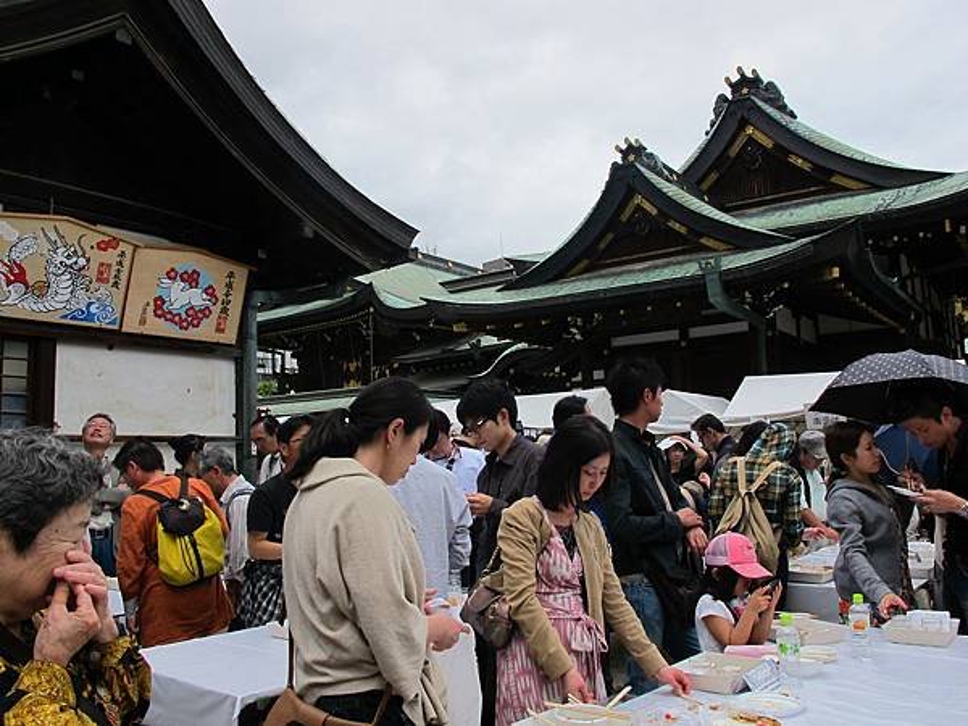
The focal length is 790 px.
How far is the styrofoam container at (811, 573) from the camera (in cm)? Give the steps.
Edges: (789, 573), (833, 575)
Actual span ≈ 30.1 cm
Span in the image = √((833 - 789)² + (575 - 573)²) = 44 px
Distance from the camera = focal length · actual span / span in the image = 790 · 30.1 / 44 = 540.4 cm
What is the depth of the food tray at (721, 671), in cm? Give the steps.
Edges: (675, 665), (745, 674)
Actual span ≈ 25.6 cm
Span in the image = √((745 - 675)² + (674 - 665)²) = 71 px
Distance from the camera = focal length · actual span / span in the image = 790 · 25.6 / 71 = 284.8 cm
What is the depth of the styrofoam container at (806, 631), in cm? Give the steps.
Edges: (772, 631), (848, 631)
Actual span ≈ 33.6 cm
Span in the image = 848 - 772 = 76 px
Distance from the camera = focal length · actual span / span in the image = 790 · 33.6 / 76 = 349.3 cm
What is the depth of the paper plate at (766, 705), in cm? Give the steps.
Edges: (734, 697), (803, 710)
Actual span ≈ 23.9 cm
Span in the image = √((803 - 734)² + (710 - 697)²) = 70 px
Distance from the camera = focal length · actual span / span in the image = 790 · 23.9 / 70 = 269.7 cm
